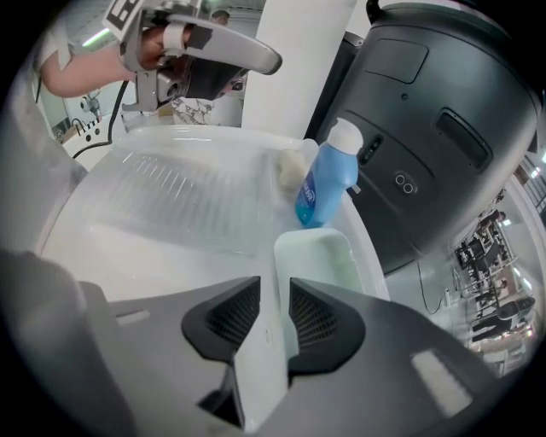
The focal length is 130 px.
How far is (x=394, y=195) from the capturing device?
235mm

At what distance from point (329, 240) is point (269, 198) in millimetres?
101

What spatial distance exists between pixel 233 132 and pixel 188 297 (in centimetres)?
28.7

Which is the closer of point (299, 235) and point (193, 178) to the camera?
point (299, 235)

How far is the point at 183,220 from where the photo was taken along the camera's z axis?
6.63 inches

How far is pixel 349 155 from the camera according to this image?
0.093m

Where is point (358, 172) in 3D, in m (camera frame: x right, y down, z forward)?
(0.232, -0.118, 0.311)

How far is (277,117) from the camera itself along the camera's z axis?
0.385 m

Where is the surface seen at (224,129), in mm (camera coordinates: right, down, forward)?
(-106, -181, 231)

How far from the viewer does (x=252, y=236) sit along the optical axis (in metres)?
0.175

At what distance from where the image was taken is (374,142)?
250mm

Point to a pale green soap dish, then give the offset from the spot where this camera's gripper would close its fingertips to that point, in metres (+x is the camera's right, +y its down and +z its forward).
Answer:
(317, 252), offset (0.054, -0.012, 0.029)

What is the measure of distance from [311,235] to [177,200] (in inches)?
8.35

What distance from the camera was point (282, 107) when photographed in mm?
358

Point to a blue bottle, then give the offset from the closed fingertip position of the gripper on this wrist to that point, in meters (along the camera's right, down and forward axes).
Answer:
[324,183], offset (0.054, -0.083, 0.010)

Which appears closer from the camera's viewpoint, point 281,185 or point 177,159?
point 281,185

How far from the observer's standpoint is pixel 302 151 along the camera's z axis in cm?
26.8

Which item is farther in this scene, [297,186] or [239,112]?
[239,112]

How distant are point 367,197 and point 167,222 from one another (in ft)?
1.434

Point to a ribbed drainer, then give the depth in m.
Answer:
[188, 196], 0.191 m
